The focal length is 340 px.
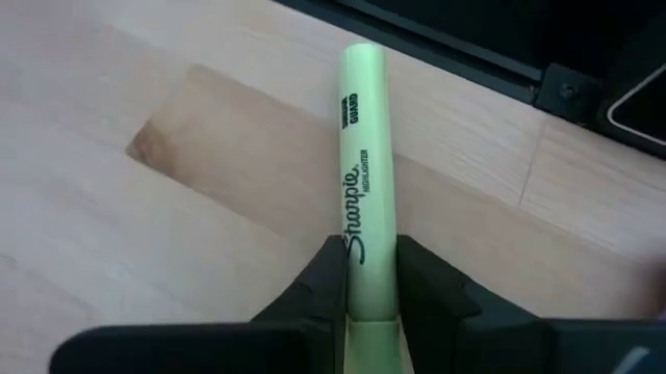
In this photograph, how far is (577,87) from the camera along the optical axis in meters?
0.13

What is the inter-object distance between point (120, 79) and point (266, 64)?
2.30 inches

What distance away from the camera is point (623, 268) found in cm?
10.7

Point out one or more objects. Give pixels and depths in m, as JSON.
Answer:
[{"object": "pale green highlighter", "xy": [362, 197], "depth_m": 0.097}]

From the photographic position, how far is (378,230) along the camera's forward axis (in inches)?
3.74

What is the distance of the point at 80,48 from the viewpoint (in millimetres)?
137

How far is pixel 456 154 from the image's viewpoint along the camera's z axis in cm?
12.1

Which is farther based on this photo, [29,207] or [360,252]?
[29,207]

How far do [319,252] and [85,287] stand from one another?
0.259ft

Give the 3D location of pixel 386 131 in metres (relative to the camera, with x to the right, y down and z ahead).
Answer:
(0.016, -0.018, 0.104)

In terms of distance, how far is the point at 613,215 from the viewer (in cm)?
11.3

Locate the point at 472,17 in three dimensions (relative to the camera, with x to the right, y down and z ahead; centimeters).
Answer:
(5.7, -7.3, 13.9)

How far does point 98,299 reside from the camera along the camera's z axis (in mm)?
106

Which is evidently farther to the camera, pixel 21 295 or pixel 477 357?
pixel 21 295

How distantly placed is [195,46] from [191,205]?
6.8 centimetres

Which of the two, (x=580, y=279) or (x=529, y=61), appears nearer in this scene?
(x=580, y=279)

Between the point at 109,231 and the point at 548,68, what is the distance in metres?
0.17

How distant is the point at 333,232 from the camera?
0.11m
